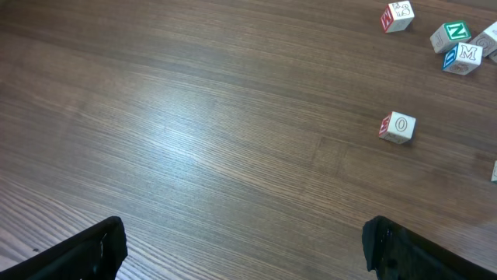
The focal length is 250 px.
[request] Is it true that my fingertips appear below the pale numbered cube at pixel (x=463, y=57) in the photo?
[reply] Yes
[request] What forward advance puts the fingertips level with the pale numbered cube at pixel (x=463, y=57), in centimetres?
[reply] 29.9 centimetres
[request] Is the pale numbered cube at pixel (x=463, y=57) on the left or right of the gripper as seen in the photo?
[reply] Right
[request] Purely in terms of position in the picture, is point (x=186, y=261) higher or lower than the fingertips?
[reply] Lower
